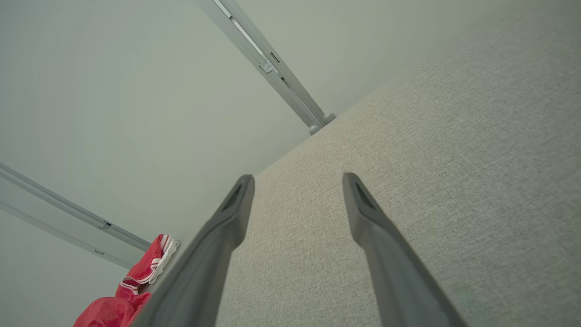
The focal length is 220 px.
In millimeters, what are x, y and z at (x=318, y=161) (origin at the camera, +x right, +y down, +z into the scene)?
(42, -3, 337)

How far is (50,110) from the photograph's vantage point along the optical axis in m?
0.691

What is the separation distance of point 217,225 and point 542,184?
0.205m

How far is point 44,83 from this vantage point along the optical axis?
0.649m

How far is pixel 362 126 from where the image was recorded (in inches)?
12.76

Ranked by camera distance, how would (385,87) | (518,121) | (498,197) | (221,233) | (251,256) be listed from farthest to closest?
(385,87), (251,256), (518,121), (498,197), (221,233)

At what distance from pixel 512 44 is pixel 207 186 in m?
0.853

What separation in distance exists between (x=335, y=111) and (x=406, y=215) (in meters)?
0.556

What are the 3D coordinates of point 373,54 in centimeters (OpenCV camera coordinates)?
(23.4, -30.5, 62.3)

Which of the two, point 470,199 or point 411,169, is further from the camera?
point 411,169

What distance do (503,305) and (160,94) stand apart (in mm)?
811

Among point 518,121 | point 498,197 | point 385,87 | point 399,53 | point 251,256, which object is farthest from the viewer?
point 399,53

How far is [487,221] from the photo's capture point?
0.494ft

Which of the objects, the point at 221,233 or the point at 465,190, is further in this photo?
the point at 465,190

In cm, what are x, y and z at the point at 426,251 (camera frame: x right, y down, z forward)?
(10.1, 6.5, 16.4)

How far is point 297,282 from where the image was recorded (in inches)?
8.65

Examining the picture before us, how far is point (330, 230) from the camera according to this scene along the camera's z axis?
233 millimetres

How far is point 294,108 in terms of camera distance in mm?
695

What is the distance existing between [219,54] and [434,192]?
63.2cm

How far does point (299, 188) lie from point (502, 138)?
0.222 m

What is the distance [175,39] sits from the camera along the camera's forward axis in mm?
605

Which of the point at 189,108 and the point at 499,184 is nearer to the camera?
the point at 499,184

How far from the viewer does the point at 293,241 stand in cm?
25.8
